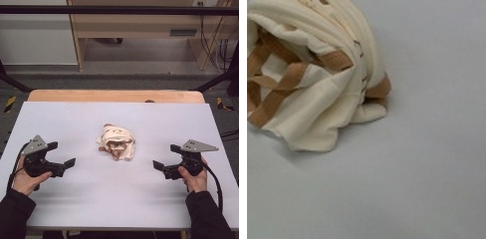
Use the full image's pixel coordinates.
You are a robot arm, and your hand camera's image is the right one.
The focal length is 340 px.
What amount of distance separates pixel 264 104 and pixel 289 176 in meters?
0.058

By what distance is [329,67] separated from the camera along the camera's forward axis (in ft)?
0.693

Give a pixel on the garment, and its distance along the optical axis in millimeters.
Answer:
(308, 61), 230 millimeters

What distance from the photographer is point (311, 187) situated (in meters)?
0.196

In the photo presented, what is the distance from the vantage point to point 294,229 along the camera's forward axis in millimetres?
175

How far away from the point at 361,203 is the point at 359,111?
69 millimetres

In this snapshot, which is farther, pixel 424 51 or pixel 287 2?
pixel 424 51

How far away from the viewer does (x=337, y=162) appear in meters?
0.208

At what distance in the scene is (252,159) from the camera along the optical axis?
0.217 metres

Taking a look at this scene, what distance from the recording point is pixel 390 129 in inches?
8.85

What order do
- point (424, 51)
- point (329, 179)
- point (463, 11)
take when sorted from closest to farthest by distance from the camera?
point (329, 179), point (424, 51), point (463, 11)

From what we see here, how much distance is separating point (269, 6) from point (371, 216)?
150 millimetres

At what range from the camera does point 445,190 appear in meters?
0.186

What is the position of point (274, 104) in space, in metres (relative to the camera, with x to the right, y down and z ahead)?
(-0.064, -0.010, 0.227)

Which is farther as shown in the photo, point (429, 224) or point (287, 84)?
point (287, 84)

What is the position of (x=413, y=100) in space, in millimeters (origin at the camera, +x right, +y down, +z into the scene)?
(32, -14, 245)

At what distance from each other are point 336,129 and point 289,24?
0.076m

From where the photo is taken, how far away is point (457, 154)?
0.204m
